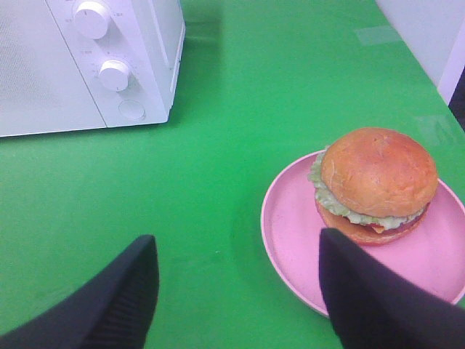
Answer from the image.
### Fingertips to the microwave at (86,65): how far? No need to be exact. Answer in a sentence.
The gap between the jaw tips and the microwave is about 412 millimeters.

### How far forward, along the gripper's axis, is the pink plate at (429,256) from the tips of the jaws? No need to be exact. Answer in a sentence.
The along-axis distance from the fingertips to the pink plate works out to 206 millimeters.

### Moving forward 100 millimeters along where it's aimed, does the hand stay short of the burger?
yes

